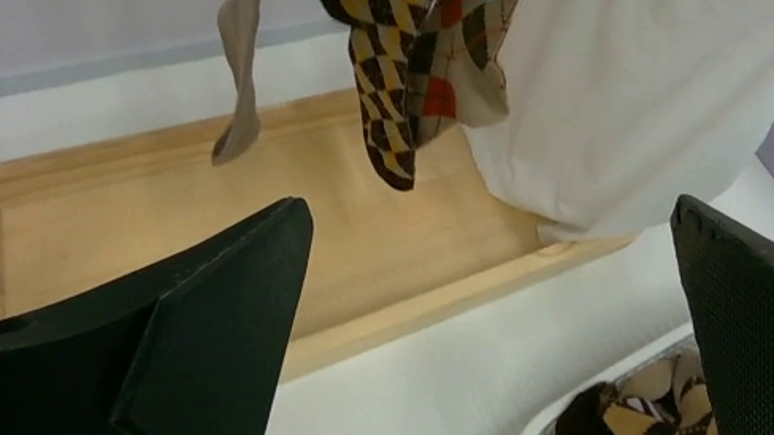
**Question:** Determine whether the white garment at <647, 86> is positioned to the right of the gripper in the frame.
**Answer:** yes

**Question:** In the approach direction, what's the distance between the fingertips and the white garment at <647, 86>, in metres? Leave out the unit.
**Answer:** 0.26

